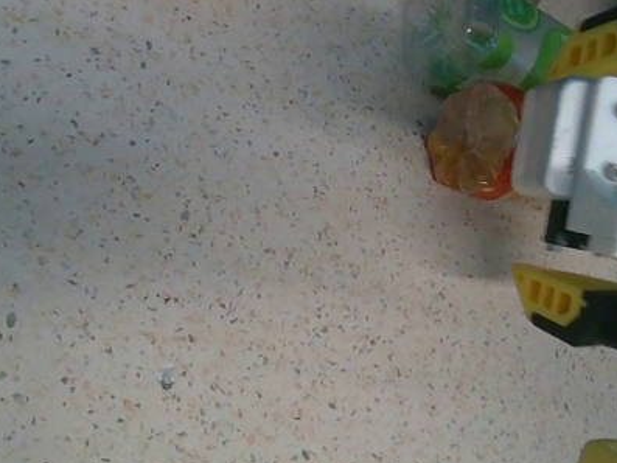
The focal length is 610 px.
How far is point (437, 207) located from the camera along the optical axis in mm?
358

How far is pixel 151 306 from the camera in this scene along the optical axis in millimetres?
243

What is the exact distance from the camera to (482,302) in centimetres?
35.5

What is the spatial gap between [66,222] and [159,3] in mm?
123

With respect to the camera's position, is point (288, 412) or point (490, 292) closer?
point (288, 412)

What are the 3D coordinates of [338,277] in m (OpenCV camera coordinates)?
(0.014, 0.023, 0.302)

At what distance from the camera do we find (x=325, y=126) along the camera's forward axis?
1.074ft

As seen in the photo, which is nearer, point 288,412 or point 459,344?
point 288,412

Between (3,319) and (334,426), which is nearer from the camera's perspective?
(3,319)

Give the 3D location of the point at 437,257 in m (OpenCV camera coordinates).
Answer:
(0.072, 0.015, 0.345)

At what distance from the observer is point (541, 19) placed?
0.37 metres

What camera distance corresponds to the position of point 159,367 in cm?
23.8

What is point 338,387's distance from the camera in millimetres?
283

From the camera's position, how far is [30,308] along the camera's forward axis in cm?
21.7

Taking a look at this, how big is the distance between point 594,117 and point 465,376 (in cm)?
17.1

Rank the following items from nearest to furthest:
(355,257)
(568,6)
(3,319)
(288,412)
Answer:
(3,319)
(288,412)
(355,257)
(568,6)

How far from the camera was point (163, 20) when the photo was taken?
288mm

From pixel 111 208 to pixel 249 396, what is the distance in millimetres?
99

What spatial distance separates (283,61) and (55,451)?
0.719 ft

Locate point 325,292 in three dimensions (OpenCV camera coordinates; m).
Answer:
(0.008, 0.030, 0.295)

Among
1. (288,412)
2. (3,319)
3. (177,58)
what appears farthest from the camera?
(177,58)

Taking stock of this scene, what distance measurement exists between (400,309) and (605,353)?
0.18 metres
